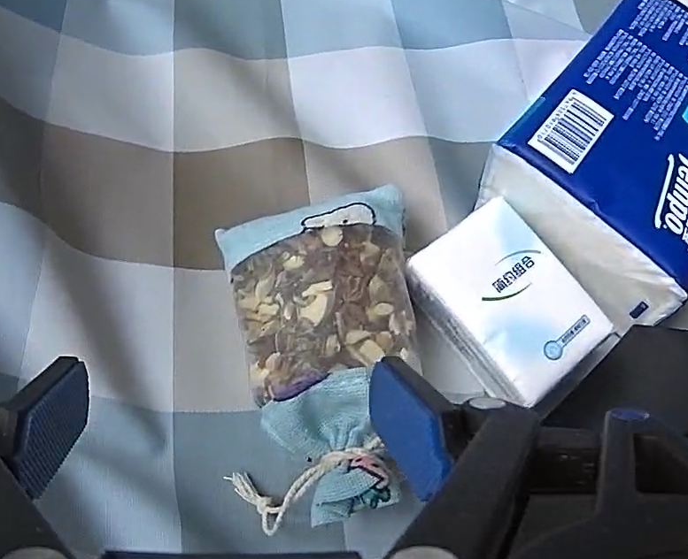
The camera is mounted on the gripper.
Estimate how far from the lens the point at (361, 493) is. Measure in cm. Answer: The range from the camera to the point at (361, 493) is 20.4 cm.
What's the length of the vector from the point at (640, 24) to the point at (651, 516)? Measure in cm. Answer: The straight-line distance between the point at (640, 24) and the point at (651, 516) is 27.9 cm.
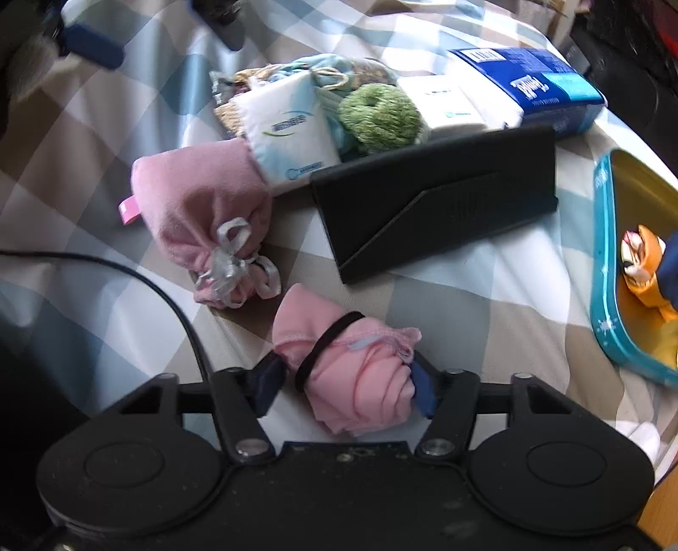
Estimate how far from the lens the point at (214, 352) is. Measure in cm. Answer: The range from the camera to the point at (214, 352) is 16.8 cm.
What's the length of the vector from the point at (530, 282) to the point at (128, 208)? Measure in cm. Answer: The straight-line distance between the point at (530, 282) and the point at (128, 208) is 25.9 cm.
